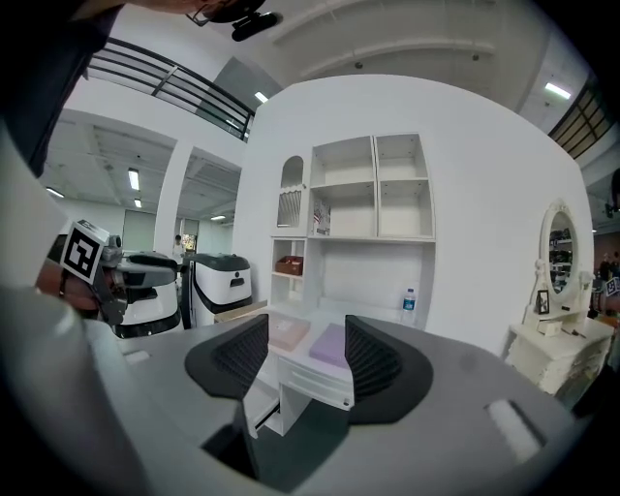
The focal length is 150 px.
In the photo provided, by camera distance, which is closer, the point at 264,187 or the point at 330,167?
the point at 330,167

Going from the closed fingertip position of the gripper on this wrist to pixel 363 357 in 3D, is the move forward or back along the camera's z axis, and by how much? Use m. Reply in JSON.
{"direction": "back", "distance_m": 0.037}

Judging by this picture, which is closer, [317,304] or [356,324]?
[356,324]

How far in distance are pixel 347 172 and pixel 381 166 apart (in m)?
0.26

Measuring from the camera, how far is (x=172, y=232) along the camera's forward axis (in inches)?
49.97

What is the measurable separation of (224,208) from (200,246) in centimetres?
257.3

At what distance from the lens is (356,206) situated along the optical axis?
3.261 ft

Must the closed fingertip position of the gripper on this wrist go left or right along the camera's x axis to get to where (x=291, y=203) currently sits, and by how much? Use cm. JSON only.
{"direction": "left", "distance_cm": 11.1}

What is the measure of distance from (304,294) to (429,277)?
2.332 feet

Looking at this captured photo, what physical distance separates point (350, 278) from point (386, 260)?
0.918ft

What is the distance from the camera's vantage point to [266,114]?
1781mm

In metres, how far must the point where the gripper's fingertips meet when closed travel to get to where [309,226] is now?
0.81

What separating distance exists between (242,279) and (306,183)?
3.415 ft

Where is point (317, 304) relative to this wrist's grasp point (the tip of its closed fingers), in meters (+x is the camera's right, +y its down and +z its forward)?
(0.069, 0.392, 0.941)

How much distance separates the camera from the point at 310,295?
3.110 ft

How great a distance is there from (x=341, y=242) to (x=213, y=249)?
5695 millimetres

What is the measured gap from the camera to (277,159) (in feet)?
4.98

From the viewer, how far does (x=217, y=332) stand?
62 mm

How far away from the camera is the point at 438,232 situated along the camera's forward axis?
0.57 m

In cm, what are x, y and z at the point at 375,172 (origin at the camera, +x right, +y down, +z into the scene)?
(36.5, -39.7, 71.9)

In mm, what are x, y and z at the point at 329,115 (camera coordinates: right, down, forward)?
(208, -1282, 1167)

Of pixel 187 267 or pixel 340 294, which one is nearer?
pixel 340 294

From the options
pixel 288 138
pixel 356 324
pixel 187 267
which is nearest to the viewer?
pixel 356 324

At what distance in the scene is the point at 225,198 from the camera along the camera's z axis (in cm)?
356.3

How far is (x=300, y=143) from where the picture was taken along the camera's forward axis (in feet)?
4.39

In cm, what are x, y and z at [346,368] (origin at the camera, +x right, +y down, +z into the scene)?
(13.5, 44.5, 42.8)

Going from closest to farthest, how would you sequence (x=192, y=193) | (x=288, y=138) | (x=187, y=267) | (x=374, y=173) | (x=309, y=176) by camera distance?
1. (x=374, y=173)
2. (x=309, y=176)
3. (x=187, y=267)
4. (x=288, y=138)
5. (x=192, y=193)
